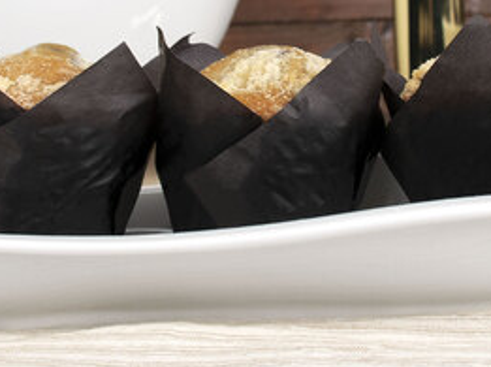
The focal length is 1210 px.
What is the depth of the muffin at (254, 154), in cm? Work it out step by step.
Edges: (157, 132), (383, 132)
Physical span ≈ 9.2 cm
Span in the image = 383 - 157 = 226 px
Distance = focal length × physical span / span in the image = 1210 × 9.2 / 226 = 49.3 cm
